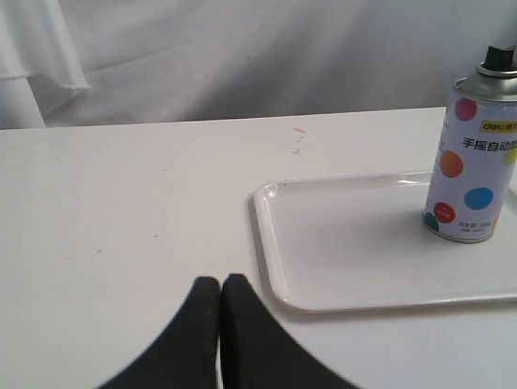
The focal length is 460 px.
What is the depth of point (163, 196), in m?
0.520
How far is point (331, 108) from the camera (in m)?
0.832
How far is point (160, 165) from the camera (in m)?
0.587
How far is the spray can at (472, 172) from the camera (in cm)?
38.3
